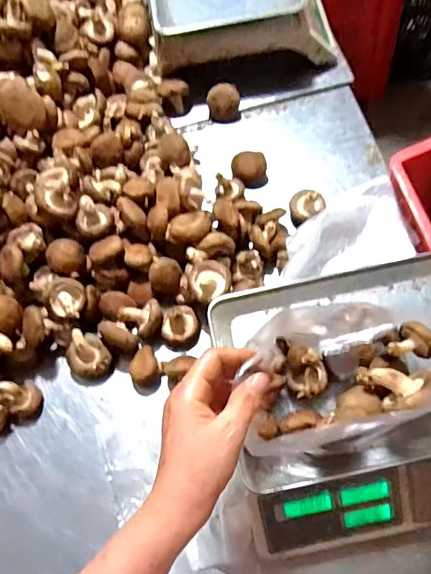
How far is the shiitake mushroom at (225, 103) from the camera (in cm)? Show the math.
Edge pixels: (223, 83), (223, 123)
Physical size ≈ 6.8 cm
Size in the image = 123 − 83 = 40 px
Focal length ≈ 490 px
Depth = focal length × physical size ÷ size in the image = 490 × 6.8 ÷ 40 = 83.3 cm
